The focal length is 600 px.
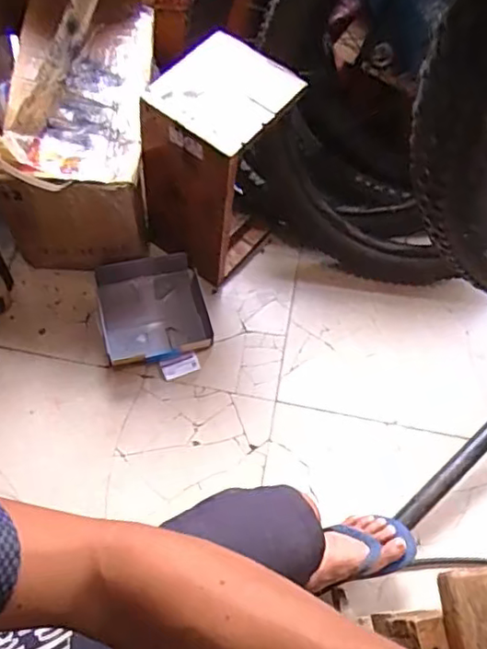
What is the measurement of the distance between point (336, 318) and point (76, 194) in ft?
1.892

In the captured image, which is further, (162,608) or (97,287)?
(97,287)

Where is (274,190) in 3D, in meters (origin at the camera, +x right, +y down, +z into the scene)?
(0.064, -0.280, 1.287)

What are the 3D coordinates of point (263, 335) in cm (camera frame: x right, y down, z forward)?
(4.1, 2.5, 123.5)

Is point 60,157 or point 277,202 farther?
point 277,202

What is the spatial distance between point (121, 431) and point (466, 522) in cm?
66.1

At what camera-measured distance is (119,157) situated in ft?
3.514

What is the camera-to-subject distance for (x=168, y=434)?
1105 millimetres

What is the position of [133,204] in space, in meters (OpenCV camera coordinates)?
(-0.196, -0.211, 1.075)

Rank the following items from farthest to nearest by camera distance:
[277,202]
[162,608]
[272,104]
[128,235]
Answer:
[277,202], [128,235], [272,104], [162,608]

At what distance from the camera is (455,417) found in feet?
3.872

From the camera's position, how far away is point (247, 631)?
0.964 ft

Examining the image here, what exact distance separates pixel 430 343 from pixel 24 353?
818 millimetres

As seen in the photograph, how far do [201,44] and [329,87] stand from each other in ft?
1.067

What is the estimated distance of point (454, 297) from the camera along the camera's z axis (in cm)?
130.3

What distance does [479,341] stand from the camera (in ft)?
4.189

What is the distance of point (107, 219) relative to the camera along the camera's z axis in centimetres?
110.4

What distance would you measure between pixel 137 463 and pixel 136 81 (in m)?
0.736

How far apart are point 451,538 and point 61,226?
91.9 centimetres

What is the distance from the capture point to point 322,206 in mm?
1297

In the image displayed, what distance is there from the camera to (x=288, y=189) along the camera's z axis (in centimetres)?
128.1

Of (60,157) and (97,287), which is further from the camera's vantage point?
(97,287)

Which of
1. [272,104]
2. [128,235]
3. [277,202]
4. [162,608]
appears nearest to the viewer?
[162,608]
